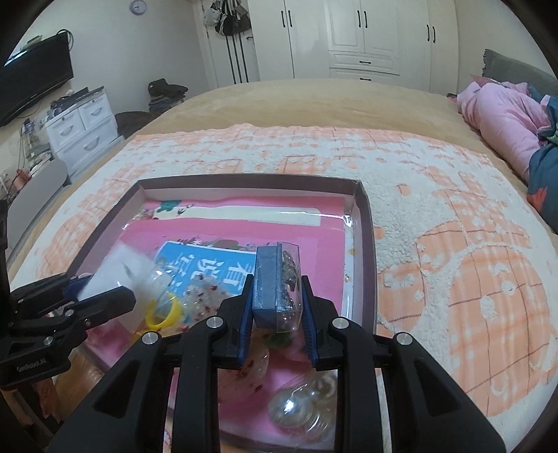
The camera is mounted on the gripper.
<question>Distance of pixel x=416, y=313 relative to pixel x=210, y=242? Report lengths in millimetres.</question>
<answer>I'd say 200mm.</answer>
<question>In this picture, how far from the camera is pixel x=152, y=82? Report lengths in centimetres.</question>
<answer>Maybe 158.1cm.</answer>
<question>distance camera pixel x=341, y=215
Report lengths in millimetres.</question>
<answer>Its depth is about 214mm.</answer>
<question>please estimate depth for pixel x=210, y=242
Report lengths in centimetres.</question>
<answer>Close to 21.1cm.</answer>
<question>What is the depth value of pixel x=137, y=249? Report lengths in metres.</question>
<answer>That's 0.217m.</answer>
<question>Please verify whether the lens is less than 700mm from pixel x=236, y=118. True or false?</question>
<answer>True.</answer>
